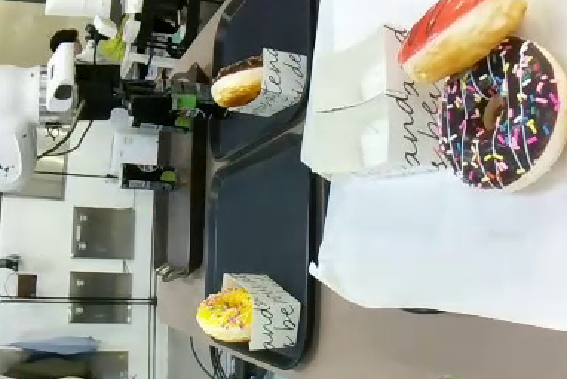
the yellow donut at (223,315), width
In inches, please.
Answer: Approx. 2.3 in
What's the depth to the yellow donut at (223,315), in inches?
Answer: Approx. 23.5 in
